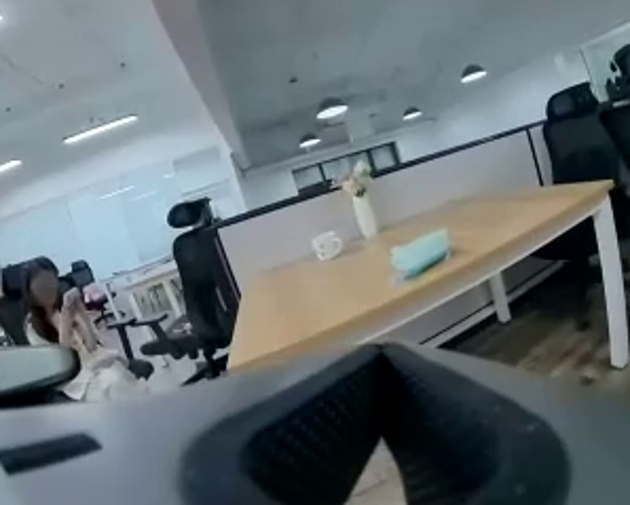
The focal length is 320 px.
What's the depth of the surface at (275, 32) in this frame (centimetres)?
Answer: approx. 378.8 centimetres
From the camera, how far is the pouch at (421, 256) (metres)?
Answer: approx. 0.722 metres
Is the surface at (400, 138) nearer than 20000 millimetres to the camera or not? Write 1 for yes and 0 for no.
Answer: 1
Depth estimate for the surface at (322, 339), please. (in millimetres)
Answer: approx. 634 millimetres
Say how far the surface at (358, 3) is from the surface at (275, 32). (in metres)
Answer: approx. 1.217 metres
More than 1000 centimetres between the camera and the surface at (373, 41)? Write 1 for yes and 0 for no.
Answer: 0
